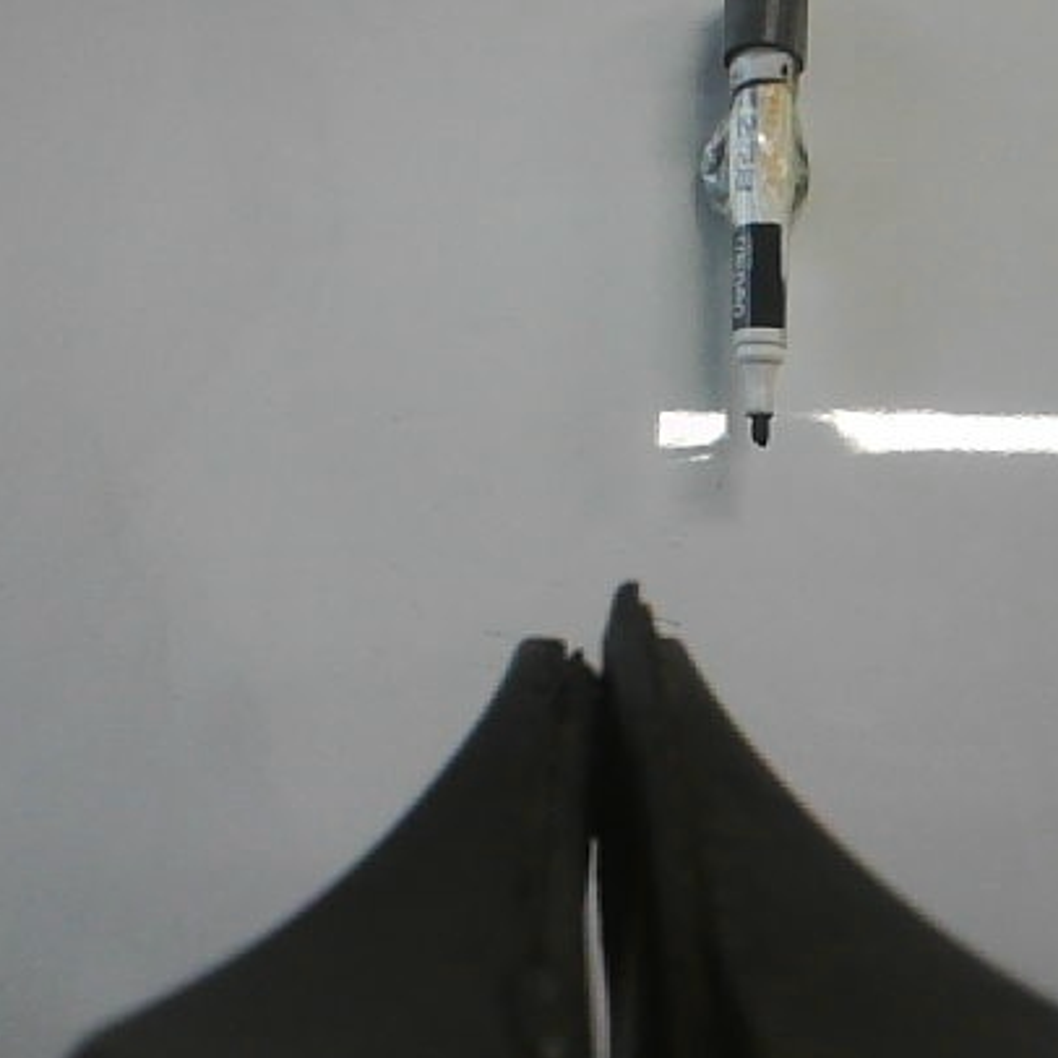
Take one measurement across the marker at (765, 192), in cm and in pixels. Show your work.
Real size ≈ 2.6 cm
Opposite edges: (710, 192), (803, 192)
Size in the image = 803 - 710 = 93 px
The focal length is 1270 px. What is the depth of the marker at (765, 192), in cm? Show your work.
Distance from the camera = focal length * real size / size in the image = 1270 * 2.6 / 93 = 35.5 cm
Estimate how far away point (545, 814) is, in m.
0.09
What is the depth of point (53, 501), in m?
0.35
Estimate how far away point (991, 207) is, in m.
0.37
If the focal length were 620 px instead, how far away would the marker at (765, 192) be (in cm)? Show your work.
Distance from the camera = focal length * real size / size in the image = 620 * 2.6 / 93 = 17.3 cm
